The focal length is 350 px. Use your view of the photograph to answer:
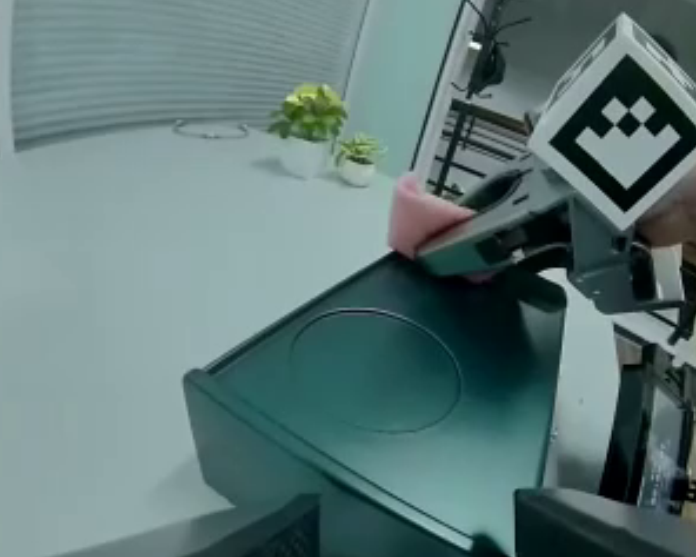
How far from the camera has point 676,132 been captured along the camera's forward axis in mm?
103

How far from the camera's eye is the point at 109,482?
14.3cm

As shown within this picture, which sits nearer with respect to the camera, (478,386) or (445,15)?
(478,386)

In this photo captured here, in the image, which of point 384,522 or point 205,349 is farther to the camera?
point 205,349

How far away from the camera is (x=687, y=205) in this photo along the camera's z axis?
0.442 ft

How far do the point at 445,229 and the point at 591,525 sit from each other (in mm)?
197

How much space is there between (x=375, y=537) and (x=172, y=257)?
30.2 centimetres

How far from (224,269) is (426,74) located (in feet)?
6.260

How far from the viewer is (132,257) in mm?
313

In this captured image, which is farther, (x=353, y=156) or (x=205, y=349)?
(x=353, y=156)

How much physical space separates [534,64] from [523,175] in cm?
381.7

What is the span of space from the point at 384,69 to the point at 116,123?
1.180m

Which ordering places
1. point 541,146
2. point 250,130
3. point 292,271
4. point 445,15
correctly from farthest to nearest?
point 445,15
point 250,130
point 292,271
point 541,146

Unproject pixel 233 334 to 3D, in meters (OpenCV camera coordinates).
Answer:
(-0.081, 0.039, 0.250)

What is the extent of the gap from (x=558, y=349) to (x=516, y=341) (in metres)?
0.029

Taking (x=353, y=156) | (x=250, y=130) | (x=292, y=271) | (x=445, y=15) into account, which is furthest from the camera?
(x=445, y=15)

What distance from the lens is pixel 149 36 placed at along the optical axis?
664 mm

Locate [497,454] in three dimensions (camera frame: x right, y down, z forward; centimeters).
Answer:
(5.5, 6.7, 11.6)

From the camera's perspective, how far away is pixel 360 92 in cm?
145.2

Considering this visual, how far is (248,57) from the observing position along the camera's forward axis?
0.892 meters

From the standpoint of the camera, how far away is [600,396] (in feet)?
0.833

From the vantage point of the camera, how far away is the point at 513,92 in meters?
3.172

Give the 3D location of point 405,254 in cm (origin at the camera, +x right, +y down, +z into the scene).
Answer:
(4.1, -1.7, 25.2)
